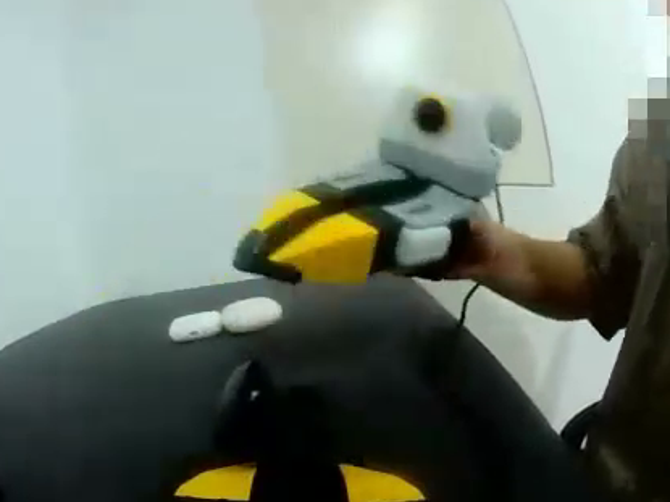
Along the camera's viewing axis, point <341, 191> is 19.4 centimeters out.
The distance from point <262, 121> to point <343, 121> is 16.1 centimeters.
Seen from the camera, point <343, 121> lies at a depth of 66.1 centimeters.
Of point <67, 499> and point <136, 334>, the one nearer the lens is point <67, 499>.
